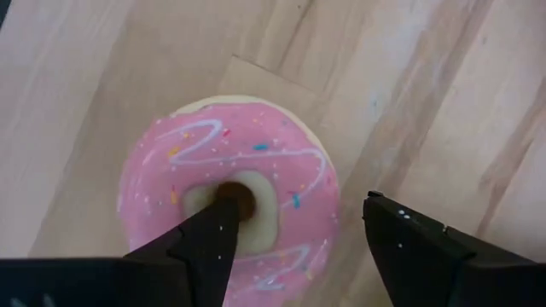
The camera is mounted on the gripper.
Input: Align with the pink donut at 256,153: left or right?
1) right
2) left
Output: 2
